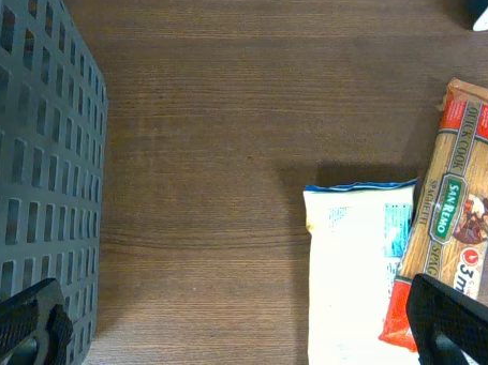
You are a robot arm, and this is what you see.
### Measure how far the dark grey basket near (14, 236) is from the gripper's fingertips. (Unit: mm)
From the end effector fingertips to the dark grey basket it is 187 millimetres.

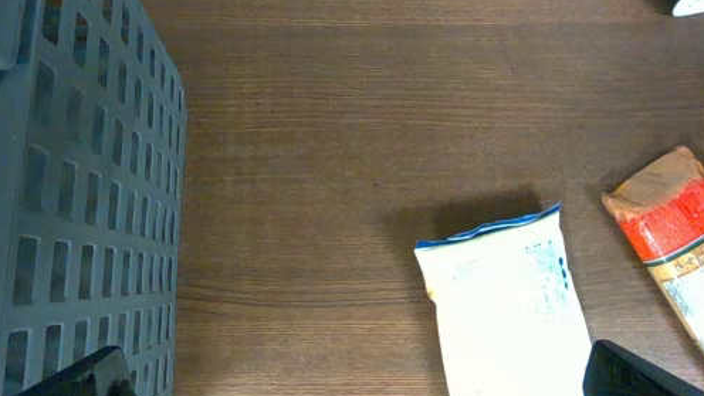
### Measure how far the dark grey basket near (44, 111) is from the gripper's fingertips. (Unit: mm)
From the end effector fingertips to the dark grey basket it is 185 millimetres.

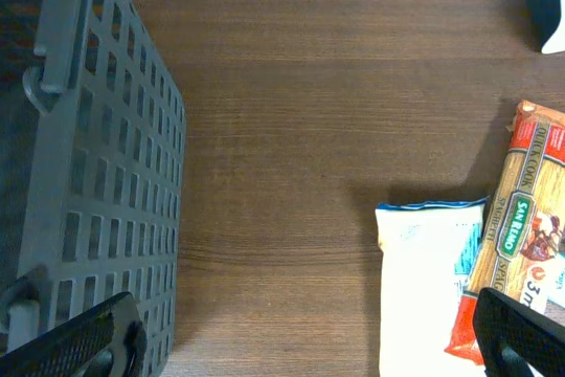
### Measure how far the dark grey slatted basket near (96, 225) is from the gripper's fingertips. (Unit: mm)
From the end effector fingertips to the dark grey slatted basket it is 165 millimetres.

